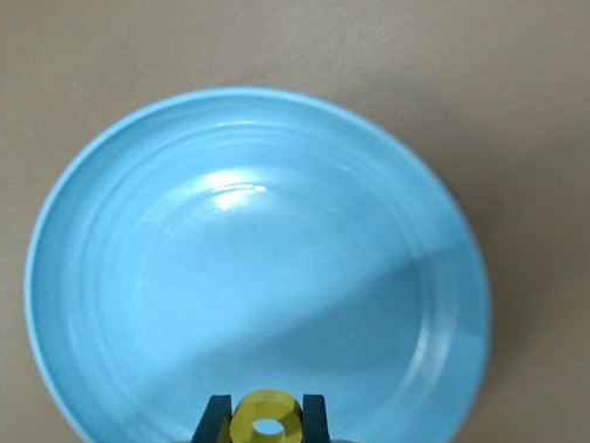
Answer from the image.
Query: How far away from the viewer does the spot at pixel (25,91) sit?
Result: 20.6cm
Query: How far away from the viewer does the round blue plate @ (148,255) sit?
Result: 21.0cm
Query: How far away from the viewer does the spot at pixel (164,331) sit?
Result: 21.6cm
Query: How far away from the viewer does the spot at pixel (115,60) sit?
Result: 20.0cm
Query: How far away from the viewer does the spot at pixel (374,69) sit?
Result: 19.0cm
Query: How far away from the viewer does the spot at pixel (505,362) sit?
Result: 20.9cm
